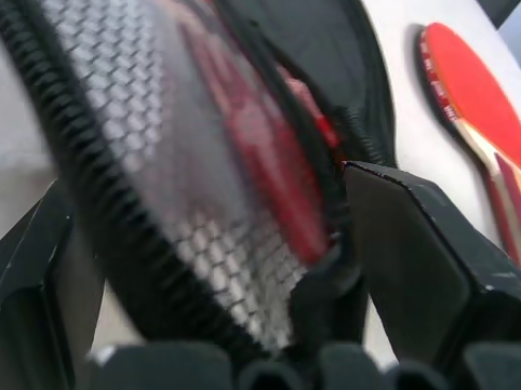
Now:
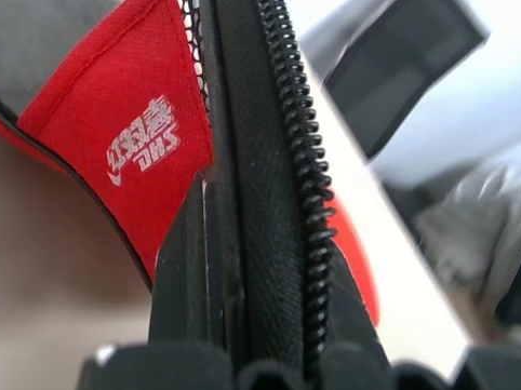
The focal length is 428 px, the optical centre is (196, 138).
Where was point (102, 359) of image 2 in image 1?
on the gripper
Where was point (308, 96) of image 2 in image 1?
moved
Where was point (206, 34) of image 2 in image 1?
moved
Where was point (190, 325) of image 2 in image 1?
on the gripper
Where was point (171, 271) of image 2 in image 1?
on the gripper
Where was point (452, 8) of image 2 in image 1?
out of view
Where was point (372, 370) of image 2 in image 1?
on the gripper
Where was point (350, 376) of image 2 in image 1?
on the gripper
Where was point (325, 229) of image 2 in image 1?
on the gripper
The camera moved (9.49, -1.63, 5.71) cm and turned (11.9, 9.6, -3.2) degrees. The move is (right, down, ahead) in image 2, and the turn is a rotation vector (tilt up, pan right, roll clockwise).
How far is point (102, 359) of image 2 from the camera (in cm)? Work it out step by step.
Match in image 1: it moves with the camera, so can't triangulate
Depth: about 4.7 cm
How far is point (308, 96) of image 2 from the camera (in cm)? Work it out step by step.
Match in image 1: it moved, so can't triangulate
Depth: about 7.0 cm
